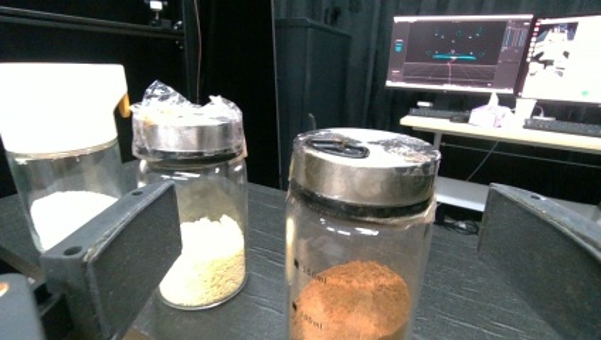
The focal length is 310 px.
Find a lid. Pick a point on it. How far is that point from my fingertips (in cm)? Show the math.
Where the fingertips would meet: at (324, 187), depth: about 11.2 cm
Lid: at (362, 166), depth: about 9.5 cm
Ahead = object depth - fingertip depth = 9.5 - 11.2 = -1.7 cm
Right of the fingertips: about 1.0 cm
Down from the fingertips: about -0.8 cm
Straight-line distance = sqrt(ahead^2 + right^2 + down^2) = sqrt((-1.7)^2 + 1.0^2 + (-0.8)^2) = 2.1 cm
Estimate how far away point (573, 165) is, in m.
1.44
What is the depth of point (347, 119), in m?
2.12
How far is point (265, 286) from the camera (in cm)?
19.6
